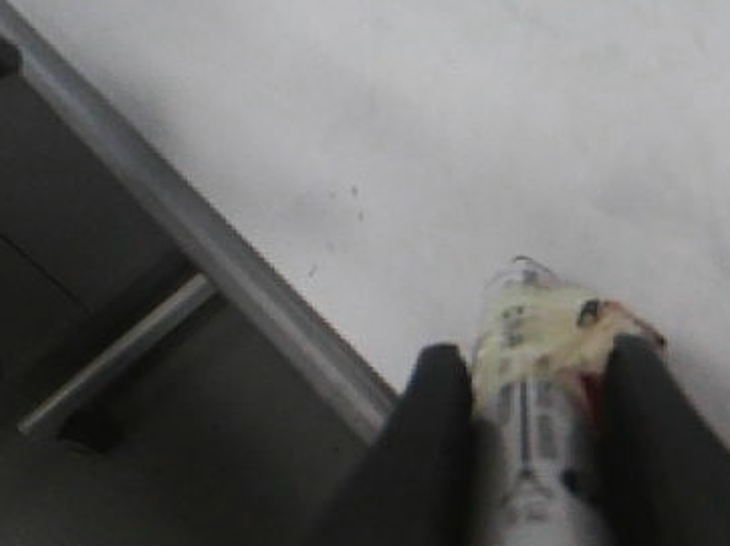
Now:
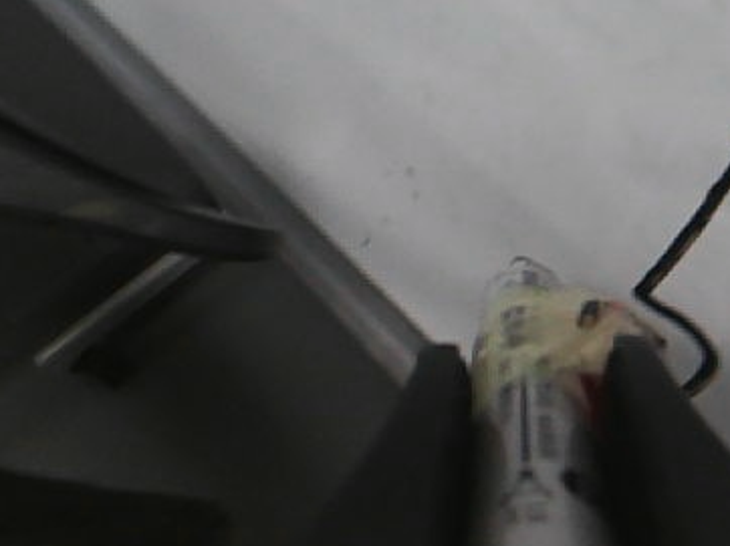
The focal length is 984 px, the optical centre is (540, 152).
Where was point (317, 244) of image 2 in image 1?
[264, 275]
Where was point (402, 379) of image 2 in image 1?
[347, 414]
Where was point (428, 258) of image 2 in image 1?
[373, 283]
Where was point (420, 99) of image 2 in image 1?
[362, 115]
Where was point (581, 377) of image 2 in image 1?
on the gripper
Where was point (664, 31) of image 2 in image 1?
[602, 26]
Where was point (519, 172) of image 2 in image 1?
[461, 184]
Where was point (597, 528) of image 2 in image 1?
on the gripper
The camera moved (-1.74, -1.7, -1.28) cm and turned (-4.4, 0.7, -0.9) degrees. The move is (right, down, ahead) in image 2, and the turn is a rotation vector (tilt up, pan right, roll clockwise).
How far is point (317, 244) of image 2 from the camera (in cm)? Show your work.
Match in image 1: (264, 275)
Lens distortion: small
Corrected for the turn = (264, 275) rotated by (4.4, -0.7, 0.9) degrees = (252, 195)
Shift in x = 252 - 317 = -65 px
Pixels from centre = 252 - 540 = -288 px
Depth = (focal length × move right - pixels from centre × move ahead) / shift = (984 × (-1.74) - (-288) × (-1.28)) / (-65) = (-1712.16 - 368.64) / (-65) = -2080.8 / (-65) = 32.0 cm
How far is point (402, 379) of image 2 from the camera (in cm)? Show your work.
Match in image 1: (347, 414)
Lens distortion: small
Corrected for the turn = (347, 414) rotated by (4.4, -0.7, 0.9) degrees = (334, 332)
Shift in x = 334 - 402 = -68 px
Pixels from centre = 334 - 540 = -206 px
Depth = (focal length × move right - pixels from centre × move ahead) / shift = (984 × (-1.74) - (-206) × (-1.28)) / (-68) = (-1712.16 - 263.68) / (-68) = -1975.84 / (-68) = 29.1 cm
